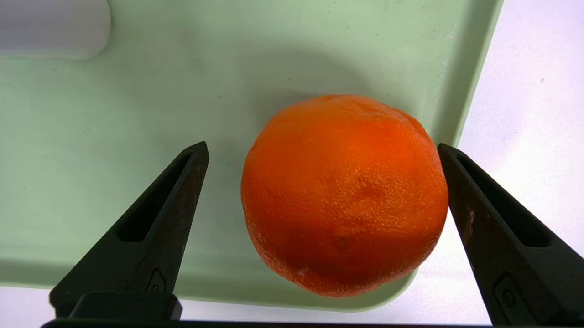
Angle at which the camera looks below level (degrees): 71°
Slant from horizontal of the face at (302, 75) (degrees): 0°
